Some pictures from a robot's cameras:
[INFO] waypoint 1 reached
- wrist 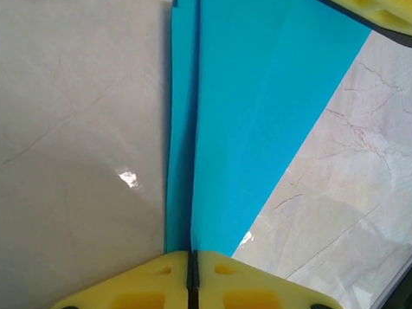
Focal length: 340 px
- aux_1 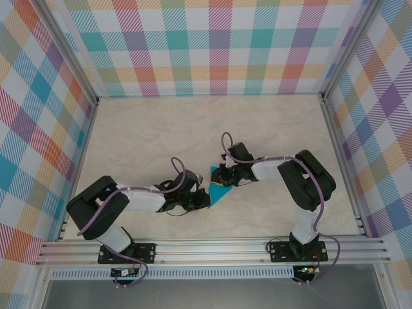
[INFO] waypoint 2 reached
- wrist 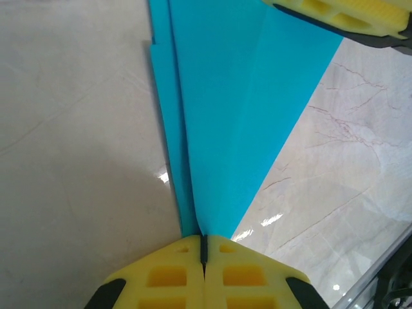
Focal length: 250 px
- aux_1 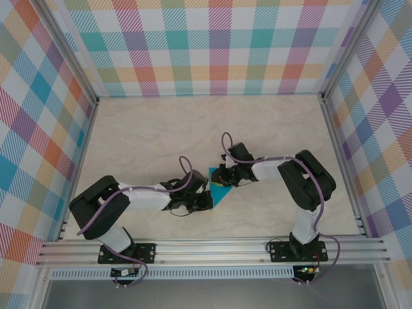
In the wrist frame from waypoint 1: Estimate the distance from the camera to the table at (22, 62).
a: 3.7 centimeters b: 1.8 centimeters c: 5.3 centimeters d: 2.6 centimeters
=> c
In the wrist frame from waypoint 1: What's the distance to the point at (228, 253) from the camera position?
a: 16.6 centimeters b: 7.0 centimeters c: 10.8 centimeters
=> c
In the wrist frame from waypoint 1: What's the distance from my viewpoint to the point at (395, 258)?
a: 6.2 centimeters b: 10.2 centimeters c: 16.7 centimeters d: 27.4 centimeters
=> d
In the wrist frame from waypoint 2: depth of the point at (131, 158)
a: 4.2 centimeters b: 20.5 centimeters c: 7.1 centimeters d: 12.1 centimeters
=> c
